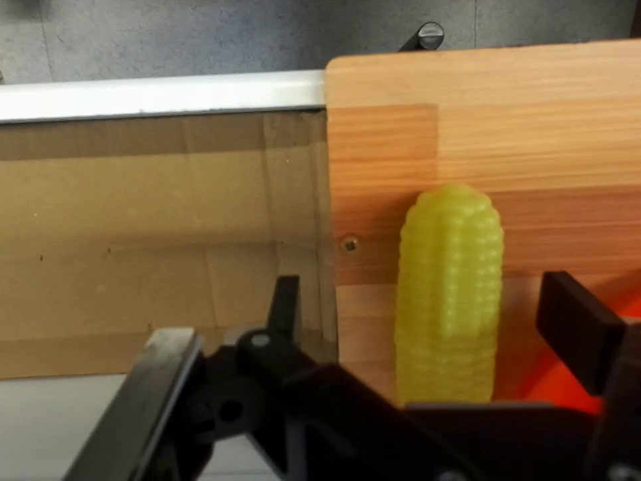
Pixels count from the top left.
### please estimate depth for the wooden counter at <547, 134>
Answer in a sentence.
The depth is 15.8 cm.

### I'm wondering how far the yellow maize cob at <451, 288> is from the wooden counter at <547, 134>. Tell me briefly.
approx 6.1 cm

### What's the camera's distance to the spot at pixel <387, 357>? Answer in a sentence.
The depth is 18.3 cm.

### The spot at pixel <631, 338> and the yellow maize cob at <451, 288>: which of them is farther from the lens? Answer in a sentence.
The yellow maize cob at <451, 288> is deeper.

